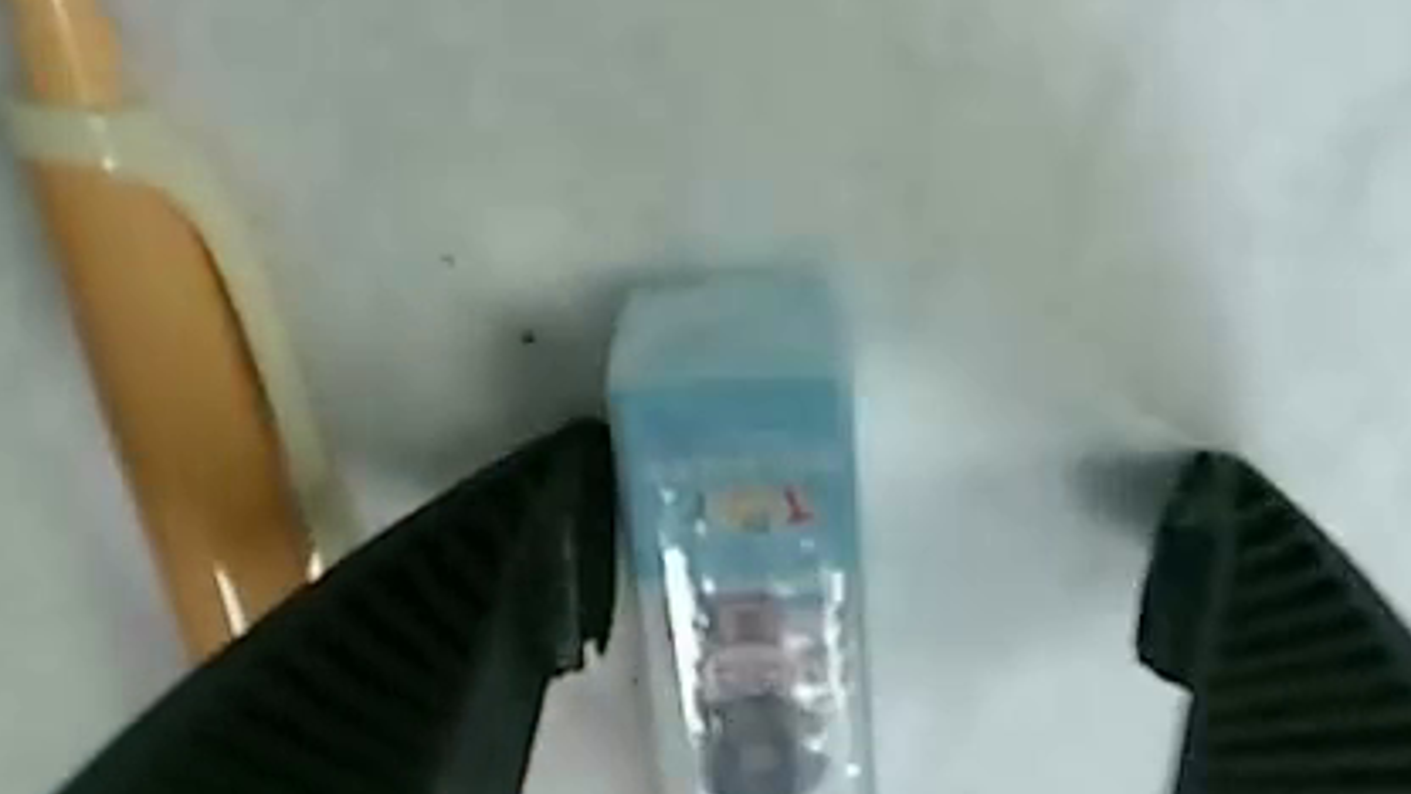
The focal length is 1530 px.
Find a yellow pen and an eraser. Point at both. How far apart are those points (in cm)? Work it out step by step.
Yellow pen: pixel (161, 303), depth: about 13.1 cm
Eraser: pixel (751, 646), depth: about 13.0 cm
Difference across the image: about 5.8 cm
Depth difference = 13.1 - 13.0 = 0.1 cm
Straight-line distance = sqrt(difference across the image^2 + depth difference^2) = sqrt(5.8^2 + 0.1^2) = 5.8 cm
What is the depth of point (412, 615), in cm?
10.4
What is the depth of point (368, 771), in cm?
9.2
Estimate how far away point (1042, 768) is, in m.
0.154
